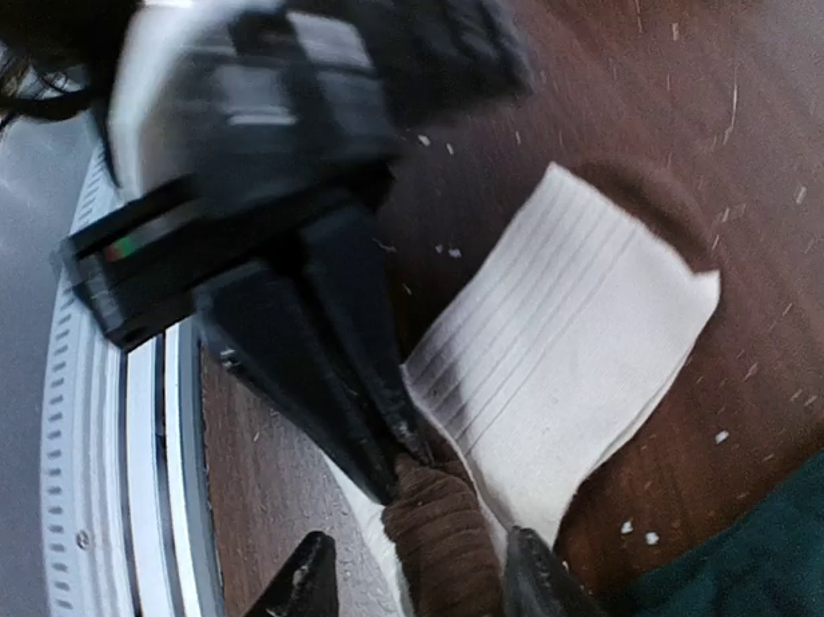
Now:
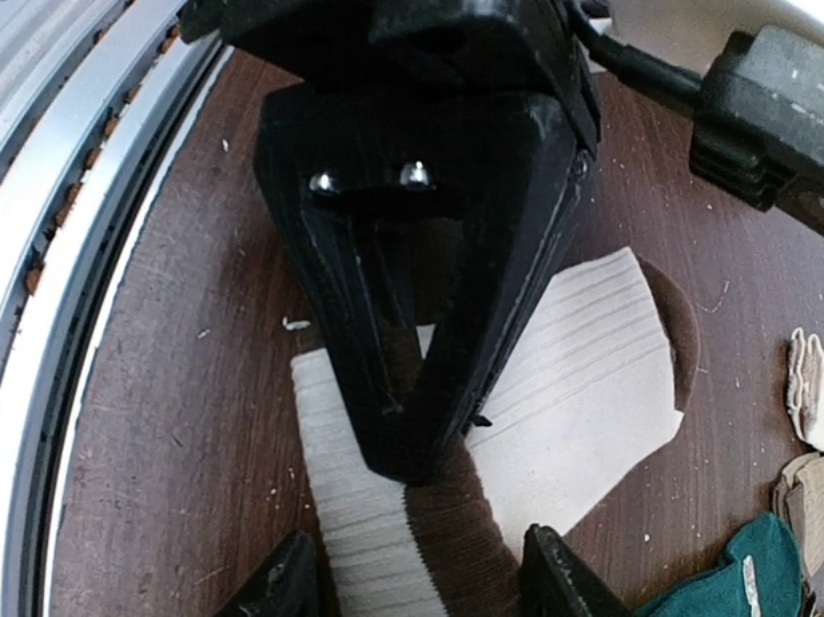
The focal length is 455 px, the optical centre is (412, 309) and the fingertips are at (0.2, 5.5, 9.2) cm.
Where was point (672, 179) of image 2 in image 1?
[610, 36]
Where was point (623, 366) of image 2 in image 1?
[603, 279]
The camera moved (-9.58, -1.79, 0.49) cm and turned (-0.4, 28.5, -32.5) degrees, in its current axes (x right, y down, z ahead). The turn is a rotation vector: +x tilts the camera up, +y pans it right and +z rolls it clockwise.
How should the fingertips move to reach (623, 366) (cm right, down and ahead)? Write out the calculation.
In image 1: (603, 279)
Lens distortion: large, but it mostly cancels out here
Without the rotation = (603, 279) rotated by (0.4, -28.5, 32.5) degrees = (366, 317)
Parallax in x = 366 - 623 = -257 px
Pixels from centre = 366 - 412 = -46 px
Depth = (focal length · move right - pixels from centre · move ahead) / parallax = (455 · (-9.58) - (-46) · 0.49) / (-257) = (-4358.9 - (-22.54)) / (-257) = -4336.36 / (-257) = 16.9 cm
Right of the camera ≈ 8.5 cm
Down from the camera ≈ 2.3 cm
Offset = (right, down, depth) - fingertips = (8.5, 2.3, 16.9) - (0.2, 5.5, 9.2) = (8.3, -3.2, 7.7) cm
Would closing now pinch that exact spot? no
